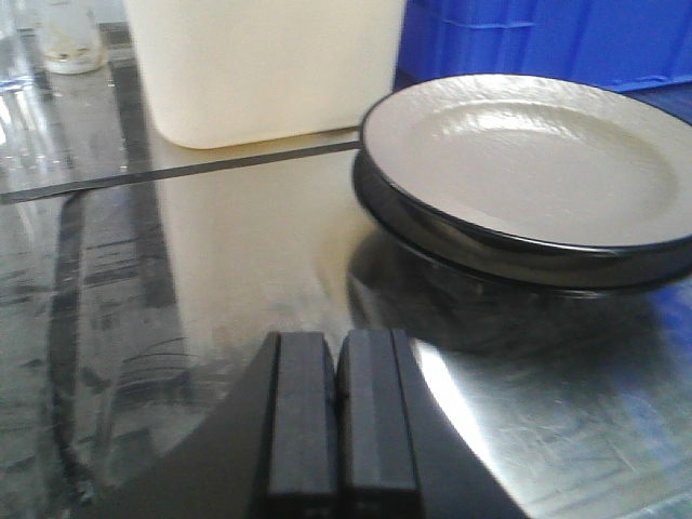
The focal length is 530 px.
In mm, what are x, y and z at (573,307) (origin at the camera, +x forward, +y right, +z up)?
(316, 142, -42)

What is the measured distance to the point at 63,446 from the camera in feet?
0.80

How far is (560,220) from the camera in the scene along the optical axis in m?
0.30

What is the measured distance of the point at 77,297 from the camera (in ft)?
1.05

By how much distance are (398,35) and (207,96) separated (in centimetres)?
17.4

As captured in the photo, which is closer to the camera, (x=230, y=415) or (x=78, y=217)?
(x=230, y=415)

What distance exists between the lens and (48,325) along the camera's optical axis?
303 millimetres

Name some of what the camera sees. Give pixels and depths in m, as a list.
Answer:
- disk (531, 162): 0.360 m

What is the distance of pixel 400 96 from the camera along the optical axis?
0.39 meters

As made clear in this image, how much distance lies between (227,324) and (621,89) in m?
0.50

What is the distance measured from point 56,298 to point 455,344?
0.24 m

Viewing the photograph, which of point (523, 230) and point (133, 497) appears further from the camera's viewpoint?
point (523, 230)

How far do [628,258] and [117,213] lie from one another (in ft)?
1.10

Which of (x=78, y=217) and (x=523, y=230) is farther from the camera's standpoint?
(x=78, y=217)

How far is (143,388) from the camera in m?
0.27

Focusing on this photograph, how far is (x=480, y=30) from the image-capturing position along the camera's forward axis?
0.48 metres

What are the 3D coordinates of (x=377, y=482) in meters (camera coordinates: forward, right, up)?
(0.071, 0.006, -0.033)

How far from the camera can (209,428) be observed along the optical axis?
0.08 meters
